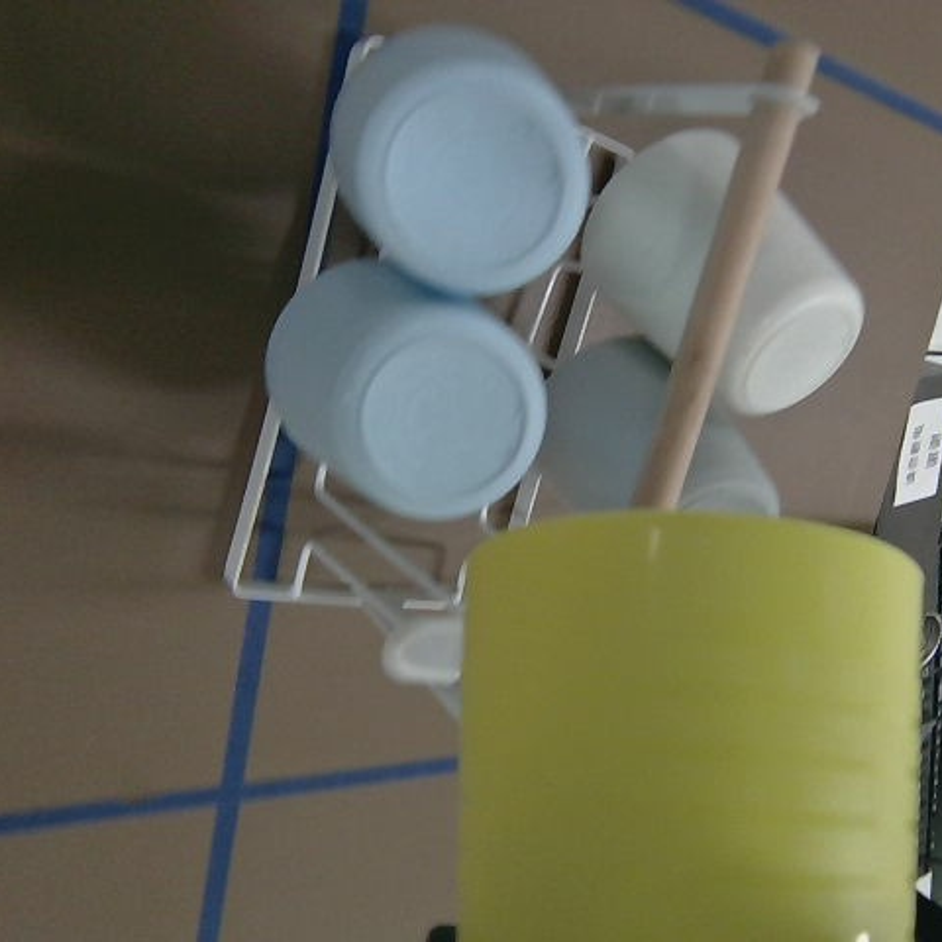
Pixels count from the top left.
In terms of width, is the IKEA cup at <399, 381> smaller than 40 mm? True or false?
Answer:
false
Seen from the wrist camera, is moving the IKEA cup at <399, 381> toward the yellow cup at <691, 685> a move to the right or to the left?
Answer:
right
Is the light blue cup at <460, 161> narrow enough to fit in a gripper that opens to 100 mm? True or false?
Answer:
true
Is the yellow cup at <691, 685> at a smaller or larger distance from the camera than the IKEA cup at <399, 381>? Say closer or farther.
Answer:
closer
